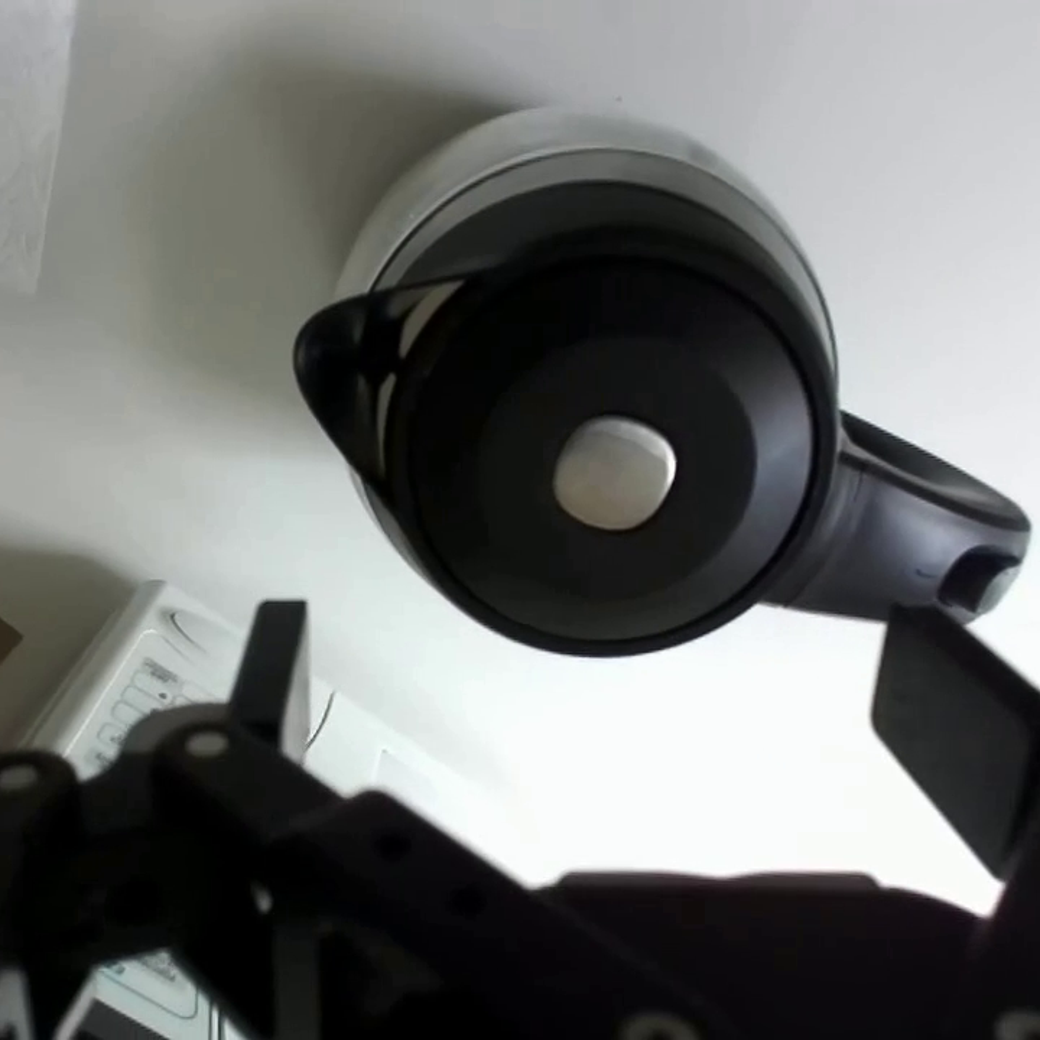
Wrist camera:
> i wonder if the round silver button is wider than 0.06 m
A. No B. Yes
A
